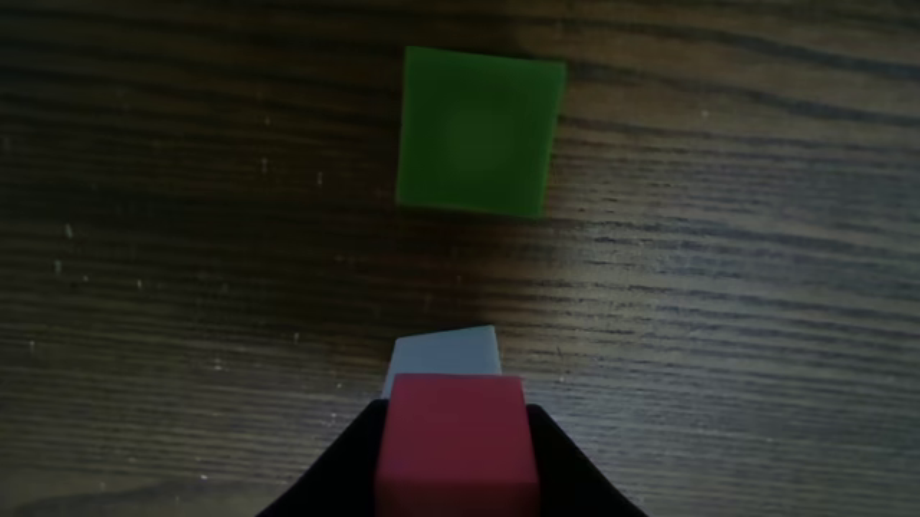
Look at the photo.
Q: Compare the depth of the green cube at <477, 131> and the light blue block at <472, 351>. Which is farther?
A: the light blue block
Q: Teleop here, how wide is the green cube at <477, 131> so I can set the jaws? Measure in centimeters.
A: ~2.5 centimeters
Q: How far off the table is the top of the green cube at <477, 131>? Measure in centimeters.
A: ~2.7 centimeters
